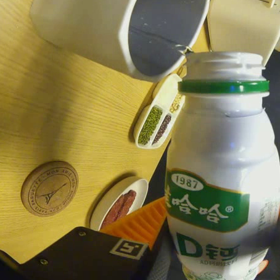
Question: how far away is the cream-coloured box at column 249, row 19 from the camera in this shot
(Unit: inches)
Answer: I'd estimate 11 in.

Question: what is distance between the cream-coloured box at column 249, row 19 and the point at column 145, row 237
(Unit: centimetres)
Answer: Estimated: 42 cm.

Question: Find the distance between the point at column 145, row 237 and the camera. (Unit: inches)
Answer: Roughly 4 in.

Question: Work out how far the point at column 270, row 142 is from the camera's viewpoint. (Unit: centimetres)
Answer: Somewhere near 7 cm.

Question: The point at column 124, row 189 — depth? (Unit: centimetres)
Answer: I'd estimate 47 cm.

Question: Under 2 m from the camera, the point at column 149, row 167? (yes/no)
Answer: Yes.

